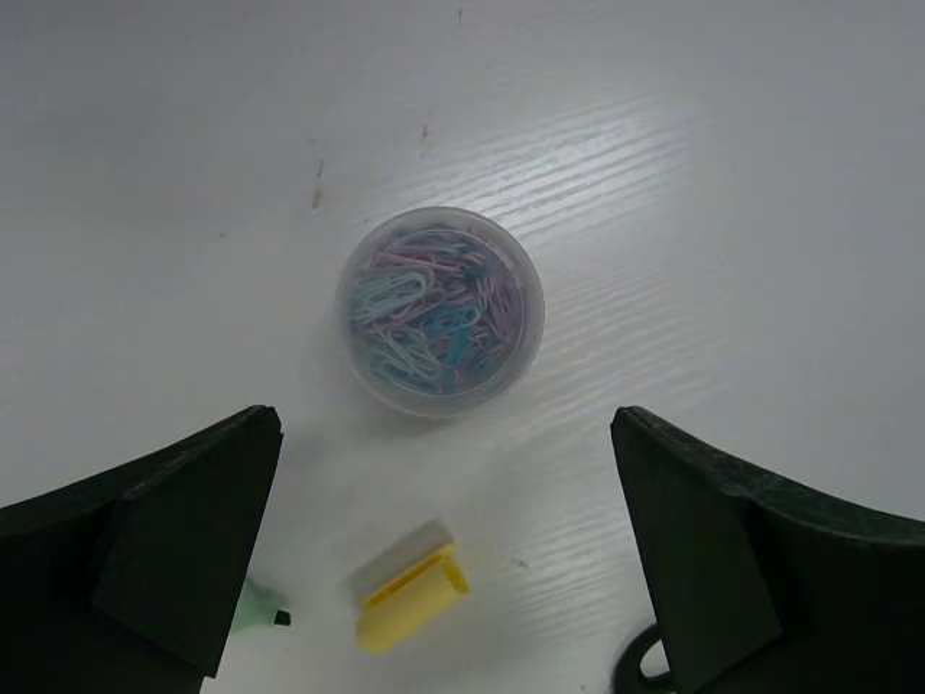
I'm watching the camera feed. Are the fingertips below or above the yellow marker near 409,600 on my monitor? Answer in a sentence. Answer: In the image, the fingertips are above the yellow marker near 409,600.
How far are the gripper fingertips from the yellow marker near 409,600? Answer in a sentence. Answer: That's about 3.1 inches.
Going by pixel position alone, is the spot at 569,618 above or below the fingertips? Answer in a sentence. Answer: The spot at 569,618 appears below the fingertips in the shot.
